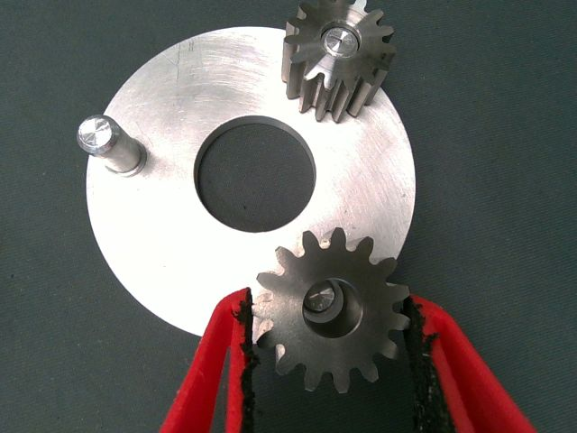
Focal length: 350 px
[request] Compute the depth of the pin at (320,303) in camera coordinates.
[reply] 9.8 cm
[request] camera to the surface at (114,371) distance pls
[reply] 13.5 cm
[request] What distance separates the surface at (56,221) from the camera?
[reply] 14.1 cm
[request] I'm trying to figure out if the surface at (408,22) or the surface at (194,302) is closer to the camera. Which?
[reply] the surface at (194,302)
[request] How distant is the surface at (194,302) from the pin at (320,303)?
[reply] 5.9 cm
